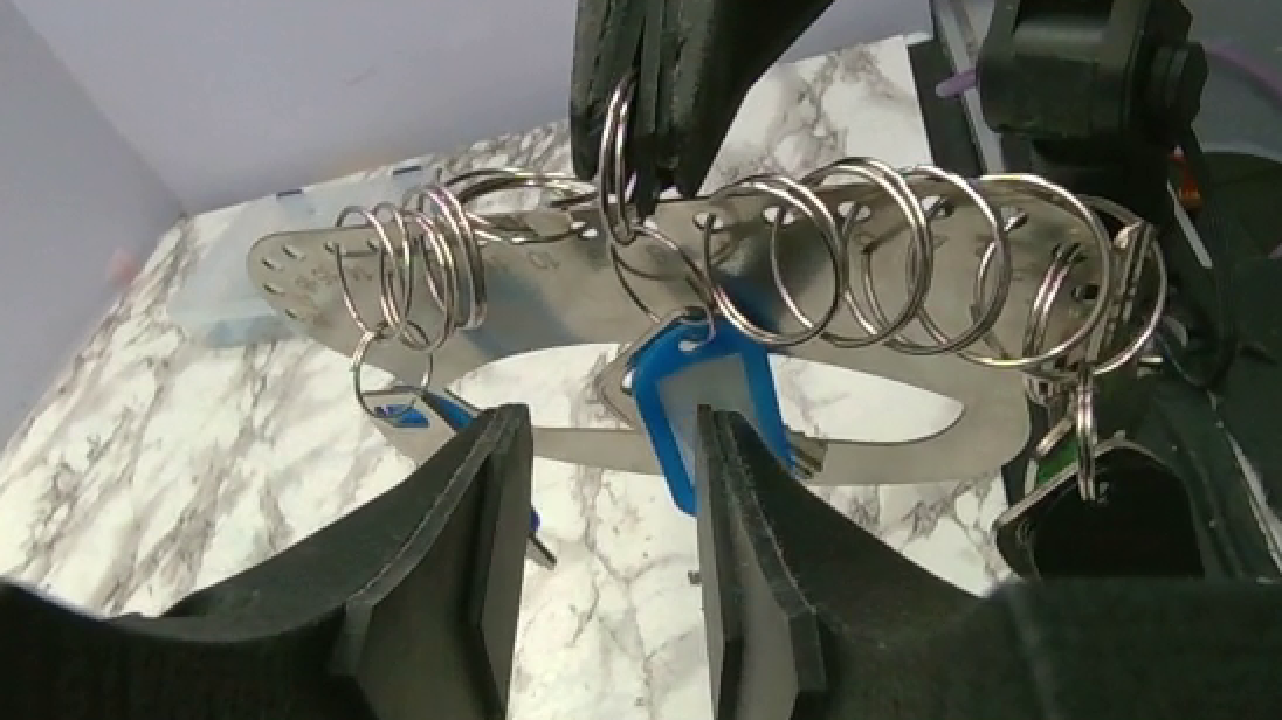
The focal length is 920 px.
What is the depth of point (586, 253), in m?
0.14
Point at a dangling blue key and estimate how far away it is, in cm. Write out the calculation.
Pixel: (700, 363)
Edges: (648, 434), (773, 381)
Apparent span = √((773 - 648)² + (434 - 381)²) = 136 px
True span ≈ 2.3 cm
Depth = focal length · true span / apparent span = 920 · 2.3 / 136 = 15.6 cm
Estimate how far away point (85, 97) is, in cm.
83.5
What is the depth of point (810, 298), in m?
0.13
